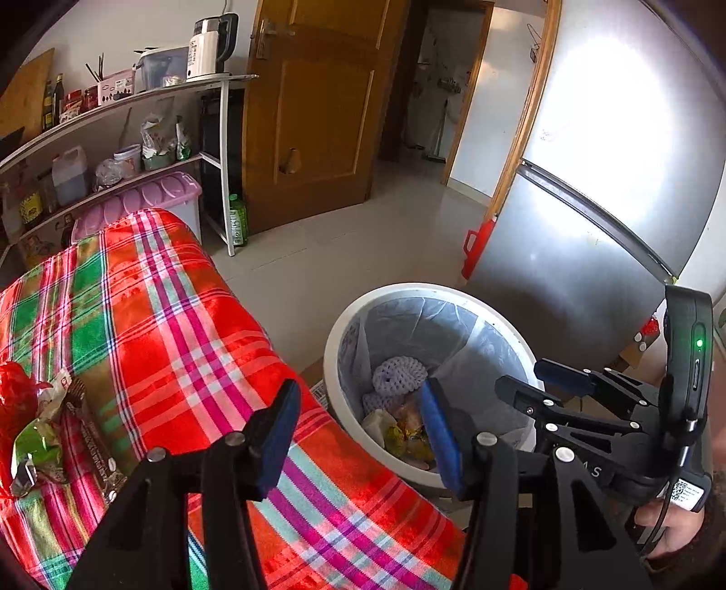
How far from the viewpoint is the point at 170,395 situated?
0.470 feet

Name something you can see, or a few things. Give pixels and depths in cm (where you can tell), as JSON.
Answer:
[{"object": "plaid tablecloth", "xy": [182, 318], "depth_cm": 18.7}, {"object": "red bag", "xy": [14, 395]}, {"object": "shelf rack", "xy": [136, 136]}]

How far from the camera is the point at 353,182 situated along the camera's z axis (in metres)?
1.419

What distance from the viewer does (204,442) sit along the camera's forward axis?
0.131 m

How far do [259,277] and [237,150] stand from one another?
53.9 cm

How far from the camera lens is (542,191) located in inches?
18.95

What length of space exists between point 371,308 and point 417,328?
91mm

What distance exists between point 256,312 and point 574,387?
2.899 feet

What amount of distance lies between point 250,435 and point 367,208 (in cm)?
161.9

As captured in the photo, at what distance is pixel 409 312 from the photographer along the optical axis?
13.78 inches

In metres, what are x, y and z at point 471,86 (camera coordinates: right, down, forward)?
(0.924, -1.855, 1.588)

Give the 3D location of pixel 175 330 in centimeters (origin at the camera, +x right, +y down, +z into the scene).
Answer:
(-13.8, 1.4, 17.8)

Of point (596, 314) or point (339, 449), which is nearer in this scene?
point (339, 449)

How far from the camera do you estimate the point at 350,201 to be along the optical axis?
1.494 meters

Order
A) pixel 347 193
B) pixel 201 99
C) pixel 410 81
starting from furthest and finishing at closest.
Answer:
pixel 410 81
pixel 347 193
pixel 201 99

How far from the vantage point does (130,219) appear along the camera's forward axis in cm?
27.2

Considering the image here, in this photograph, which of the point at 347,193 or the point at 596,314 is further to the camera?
the point at 347,193

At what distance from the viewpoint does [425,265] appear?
1.244m
